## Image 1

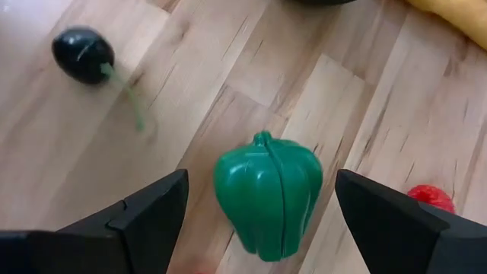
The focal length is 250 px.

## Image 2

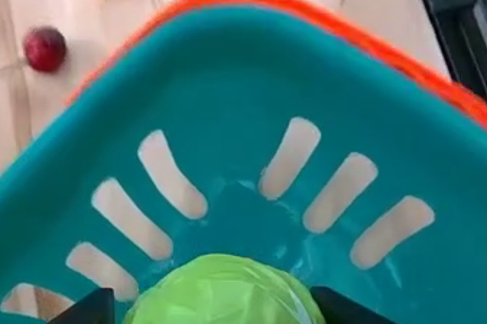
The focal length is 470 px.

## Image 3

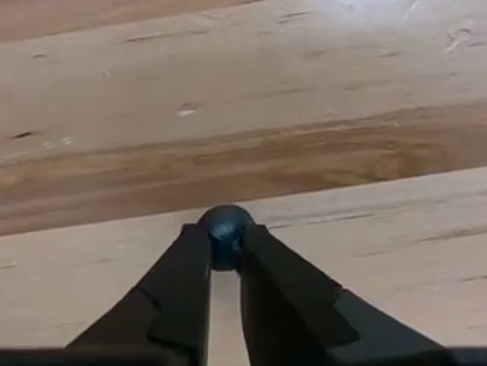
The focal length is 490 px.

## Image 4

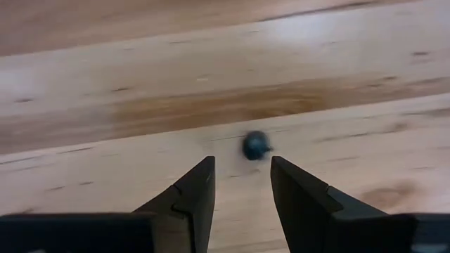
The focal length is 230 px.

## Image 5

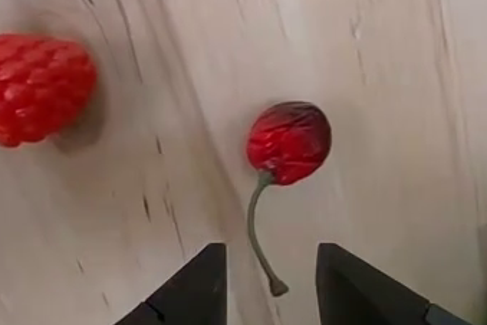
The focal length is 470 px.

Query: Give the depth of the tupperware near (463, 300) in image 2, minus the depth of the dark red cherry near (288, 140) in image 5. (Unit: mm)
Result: 61
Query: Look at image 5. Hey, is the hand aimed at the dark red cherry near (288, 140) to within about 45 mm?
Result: Yes.
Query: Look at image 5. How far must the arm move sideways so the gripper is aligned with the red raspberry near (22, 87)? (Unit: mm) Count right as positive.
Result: -52
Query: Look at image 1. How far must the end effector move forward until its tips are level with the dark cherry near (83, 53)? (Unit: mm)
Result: 18
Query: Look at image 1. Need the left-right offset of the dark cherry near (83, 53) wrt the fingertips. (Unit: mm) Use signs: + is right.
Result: -82
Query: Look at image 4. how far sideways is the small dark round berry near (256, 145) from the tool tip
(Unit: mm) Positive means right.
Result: +6
